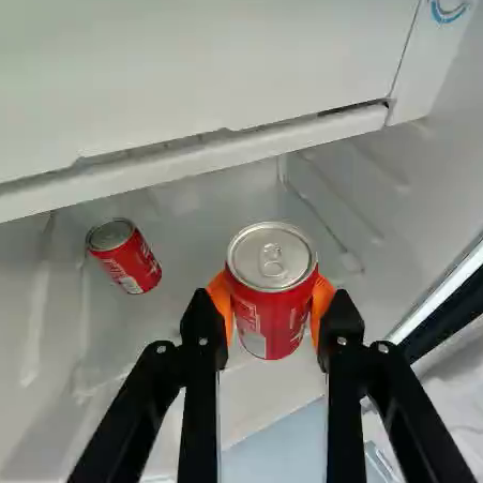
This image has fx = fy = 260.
Operator: real length of the spare red can at (125,258)?
Robot: approximately 10.5 cm
